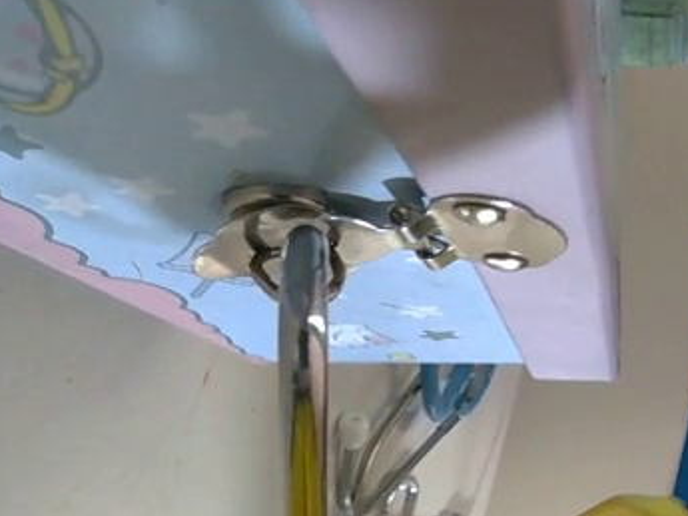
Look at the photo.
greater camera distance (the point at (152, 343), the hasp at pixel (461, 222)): The point at (152, 343).
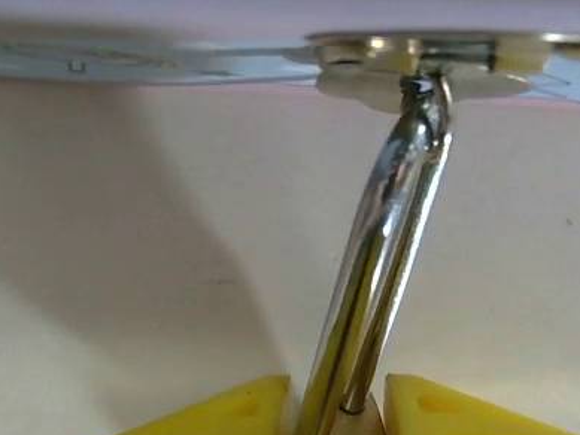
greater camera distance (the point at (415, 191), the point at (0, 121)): The point at (0, 121).
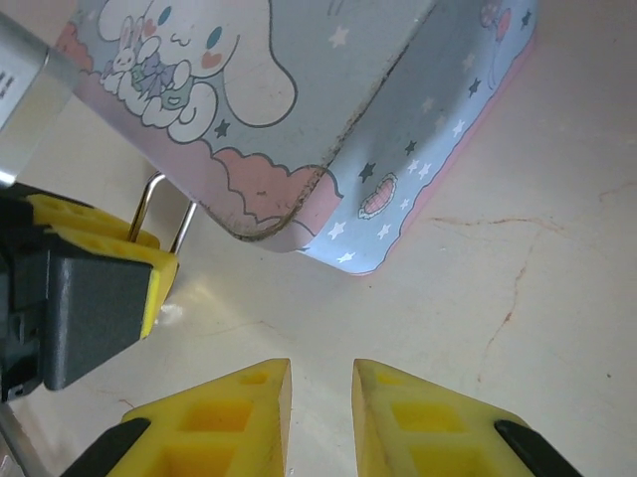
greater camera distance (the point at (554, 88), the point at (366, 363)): The point at (554, 88).
